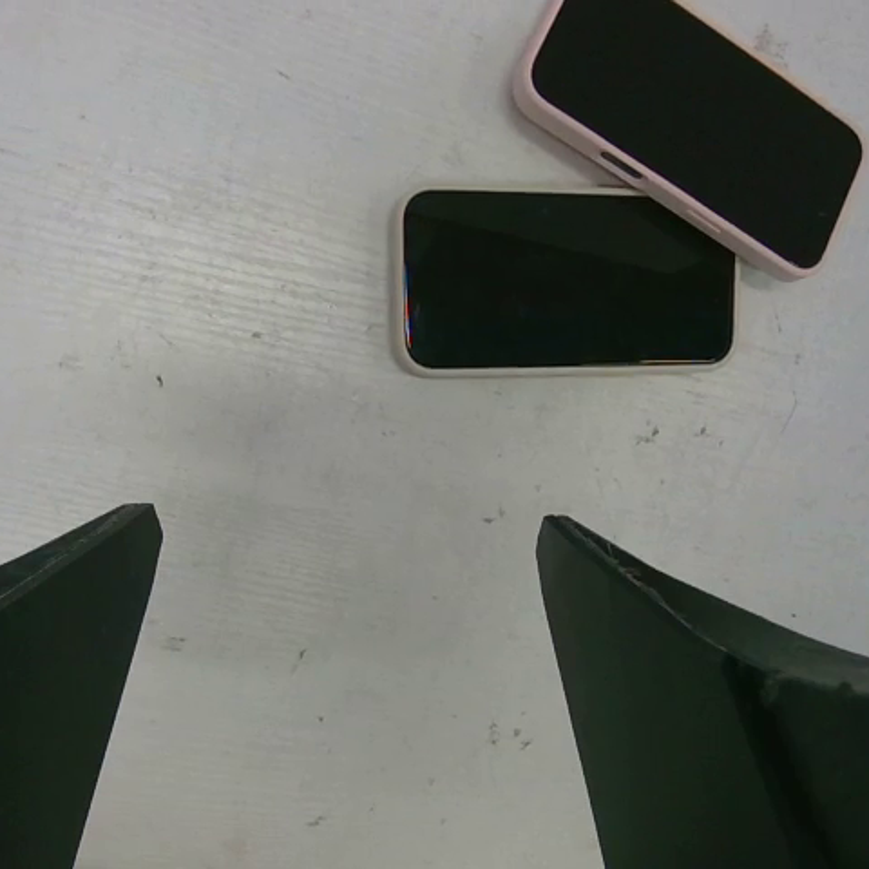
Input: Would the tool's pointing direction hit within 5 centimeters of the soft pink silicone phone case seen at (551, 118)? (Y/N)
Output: N.
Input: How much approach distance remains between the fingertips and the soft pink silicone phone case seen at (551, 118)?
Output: 0.19 meters from the fingertips.
